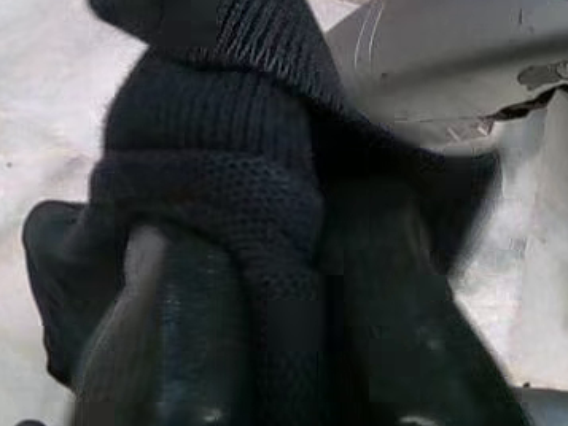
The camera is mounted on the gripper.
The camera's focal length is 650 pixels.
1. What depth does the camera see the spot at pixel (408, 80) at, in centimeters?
34.4 cm
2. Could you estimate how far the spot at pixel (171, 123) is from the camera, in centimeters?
7.8 cm
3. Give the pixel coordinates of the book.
no book visible
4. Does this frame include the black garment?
yep
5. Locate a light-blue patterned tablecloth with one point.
no light-blue patterned tablecloth visible
